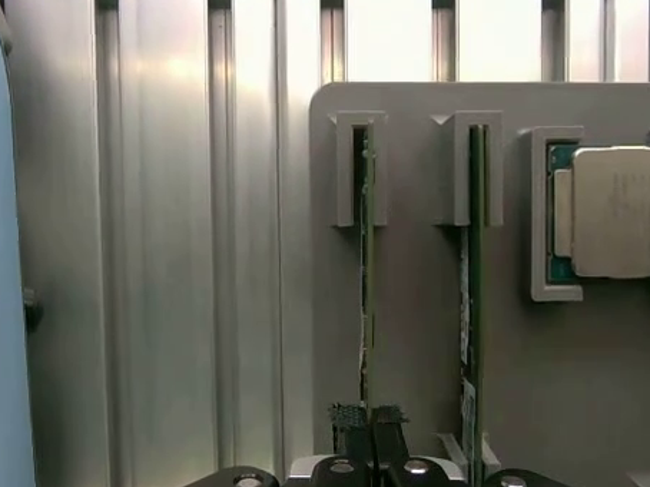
Input: I'd like the distance from the camera to the spot at 195,149.
[a] 97mm [b] 204mm
Output: b
Input: From the camera, how far is the spot at 292,300?
[a] 204mm [b] 115mm
Output: a
Input: Report the depth value at the flat grey holder plate near 603,384.
[a] 406mm [b] 835mm [c] 96mm [d] 197mm
Output: d
Input: distance from the spot at 351,265 to the flat grey holder plate near 603,384?
[a] 100mm [b] 200mm
Output: a
Input: For this image, determine the depth of the spot at 252,393.
[a] 207mm [b] 136mm [c] 89mm
Output: a
Input: Looking at this photo, what's the depth of the spot at 351,265?
[a] 197mm [b] 89mm [c] 432mm [d] 950mm
Output: a
Input: What's the as-the-crow-flies distance from the spot at 561,159 to the spot at 292,300?
[a] 226mm [b] 104mm
Output: b
